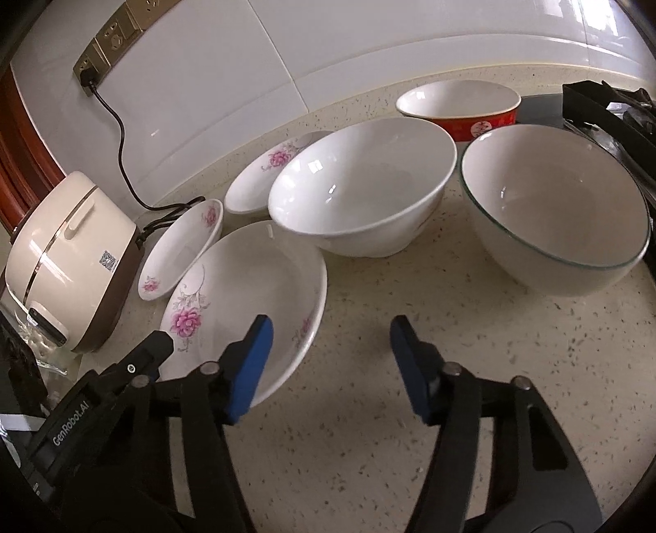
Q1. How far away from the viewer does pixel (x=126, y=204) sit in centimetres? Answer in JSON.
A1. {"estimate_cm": 38.5}

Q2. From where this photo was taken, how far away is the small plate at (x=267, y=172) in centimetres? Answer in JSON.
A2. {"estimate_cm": 26.4}

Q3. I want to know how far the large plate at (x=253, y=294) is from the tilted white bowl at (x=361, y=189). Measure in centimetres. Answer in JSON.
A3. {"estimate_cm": 10.8}

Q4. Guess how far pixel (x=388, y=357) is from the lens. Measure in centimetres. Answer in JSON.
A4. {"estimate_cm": 11.8}

